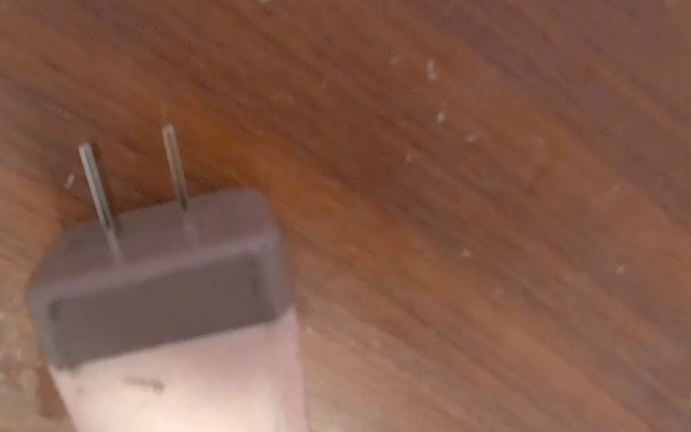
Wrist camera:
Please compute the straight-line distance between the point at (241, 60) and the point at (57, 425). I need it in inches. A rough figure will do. approx 3 inches
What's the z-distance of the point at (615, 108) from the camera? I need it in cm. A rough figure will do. It's roughly 11 centimeters from the lens.
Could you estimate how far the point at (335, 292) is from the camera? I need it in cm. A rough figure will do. Depth: 11 centimeters.
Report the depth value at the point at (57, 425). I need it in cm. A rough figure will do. I'd estimate 10 centimeters.
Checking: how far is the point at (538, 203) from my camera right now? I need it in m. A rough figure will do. Roughly 0.12 meters from the viewpoint.
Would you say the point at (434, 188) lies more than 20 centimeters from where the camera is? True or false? False
